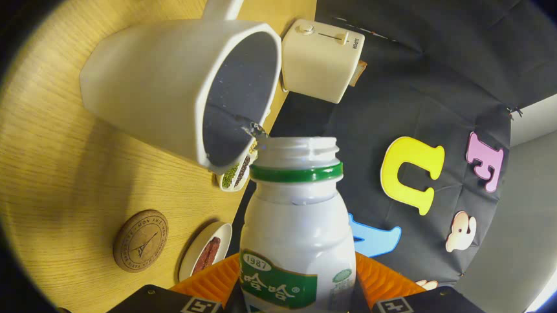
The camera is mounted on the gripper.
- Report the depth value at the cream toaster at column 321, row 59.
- 36.0 centimetres
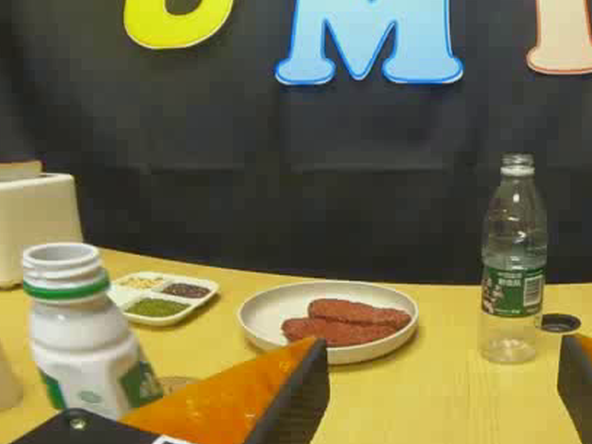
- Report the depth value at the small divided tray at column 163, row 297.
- 60.5 centimetres
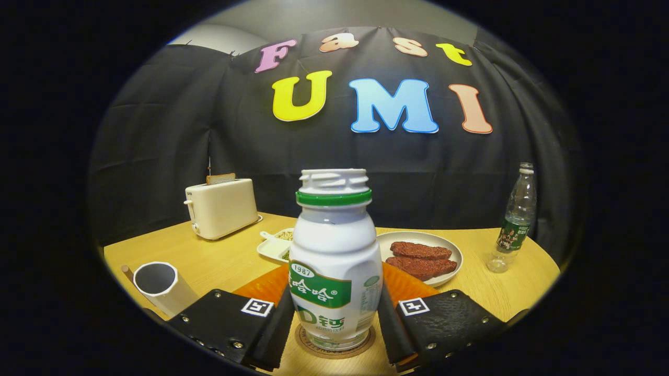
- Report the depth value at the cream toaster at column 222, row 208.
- 39.0 centimetres
